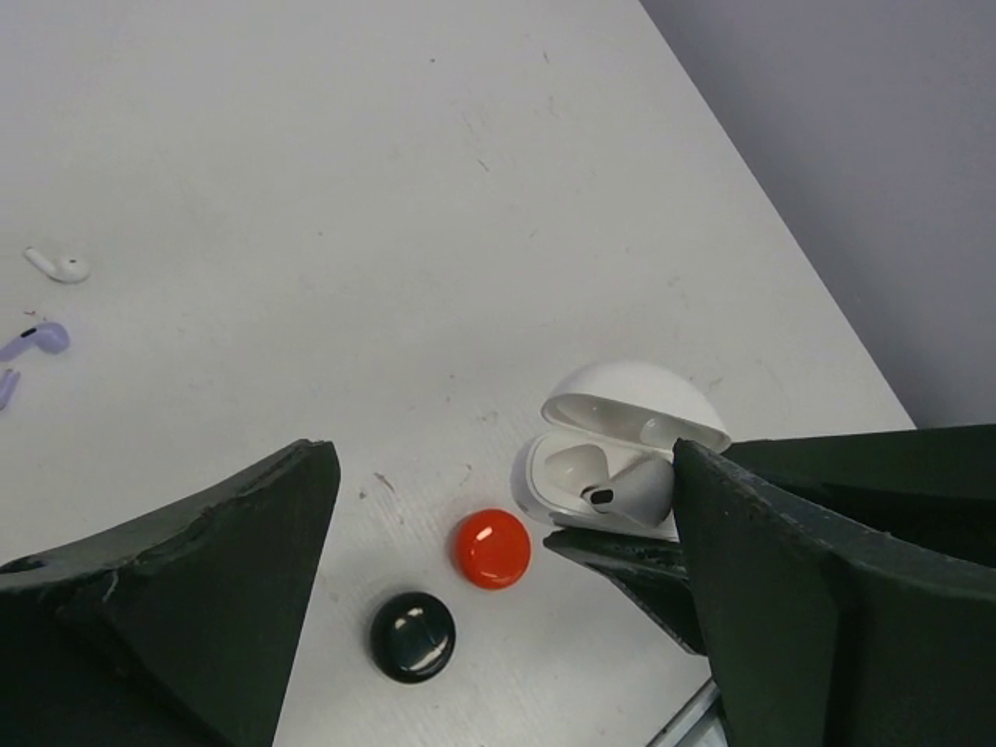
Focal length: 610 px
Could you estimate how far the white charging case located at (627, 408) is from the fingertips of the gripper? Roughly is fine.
0.03 metres
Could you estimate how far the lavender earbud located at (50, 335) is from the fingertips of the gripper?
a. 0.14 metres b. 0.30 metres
b
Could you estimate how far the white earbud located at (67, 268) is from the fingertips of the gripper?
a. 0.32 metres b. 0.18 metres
a
